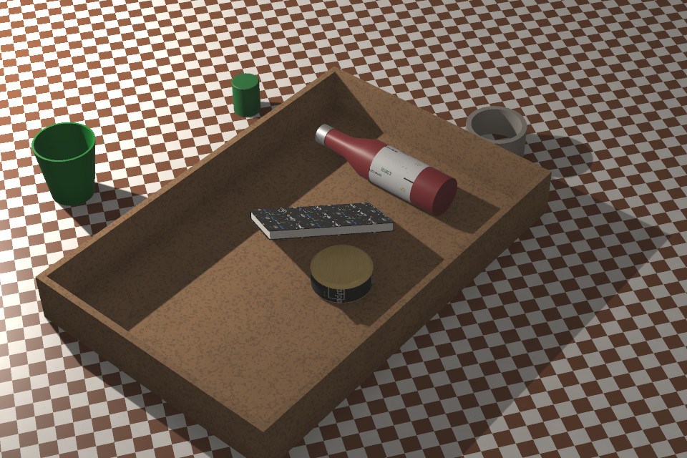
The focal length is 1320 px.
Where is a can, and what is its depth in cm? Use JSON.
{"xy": [341, 273], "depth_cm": 176.4}
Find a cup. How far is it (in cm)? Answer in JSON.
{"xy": [70, 173], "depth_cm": 187.4}
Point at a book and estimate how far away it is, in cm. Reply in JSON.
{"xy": [320, 221], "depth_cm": 179.6}
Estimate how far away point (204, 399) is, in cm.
157.7
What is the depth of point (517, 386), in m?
1.67
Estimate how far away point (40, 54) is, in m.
2.21
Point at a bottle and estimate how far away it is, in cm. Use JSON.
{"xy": [393, 170], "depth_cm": 189.4}
